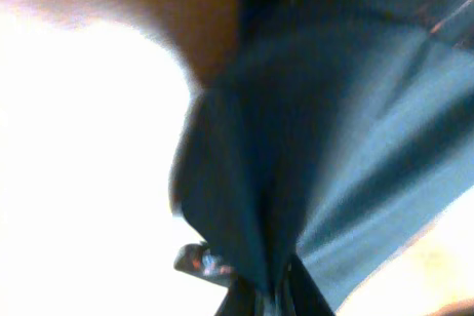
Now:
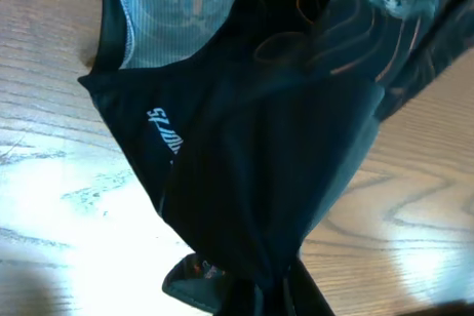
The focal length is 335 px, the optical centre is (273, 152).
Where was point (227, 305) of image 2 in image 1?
on the gripper
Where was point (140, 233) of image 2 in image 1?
[33, 303]
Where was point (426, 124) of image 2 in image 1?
out of view
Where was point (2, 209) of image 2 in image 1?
out of view
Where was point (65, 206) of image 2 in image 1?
out of view
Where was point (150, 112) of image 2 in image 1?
out of view
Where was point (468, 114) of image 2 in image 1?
out of view
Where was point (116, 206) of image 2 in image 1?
out of view
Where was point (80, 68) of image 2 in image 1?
out of view
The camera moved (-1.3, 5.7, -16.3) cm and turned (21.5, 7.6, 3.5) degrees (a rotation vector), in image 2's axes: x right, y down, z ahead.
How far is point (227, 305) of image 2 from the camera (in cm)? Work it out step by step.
In image 1: it moves with the camera, so can't triangulate
Estimated depth: about 6.4 cm
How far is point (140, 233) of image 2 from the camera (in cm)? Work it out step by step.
In image 1: (33, 303)
Lens distortion: small
Corrected for the turn = (33, 303) rotated by (-21.5, -7.6, -3.5) degrees = (-128, 566)
Disparity in y = 566 - 233 = 333 px
Pixels from centre = 566 - 152 = 414 px
Depth = (focal length * move down - pixels from centre * move ahead) / disparity = (335 * 5.7 - 414 * (-16.3)) / 333 = (1909.5 - (-6748.2)) / 333 = 8657.7 / 333 = 26.0 cm
